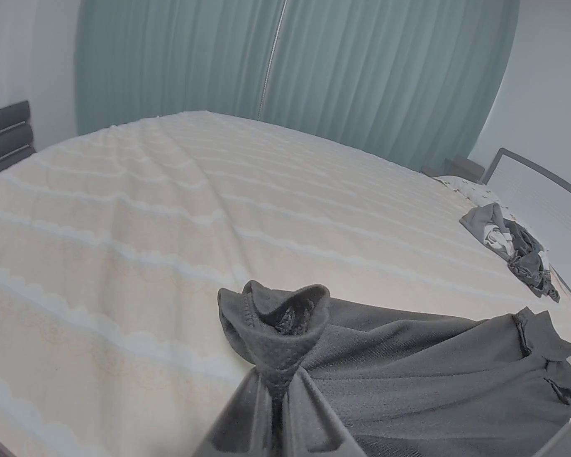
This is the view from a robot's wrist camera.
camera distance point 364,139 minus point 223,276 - 132.1 centimetres
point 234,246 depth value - 20.8 centimetres
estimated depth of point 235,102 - 136.2 centimetres
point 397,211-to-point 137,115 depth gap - 85.5 centimetres
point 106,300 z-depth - 12.1 centimetres
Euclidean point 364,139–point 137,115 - 166.8 centimetres
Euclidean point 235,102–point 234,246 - 148.4 centimetres
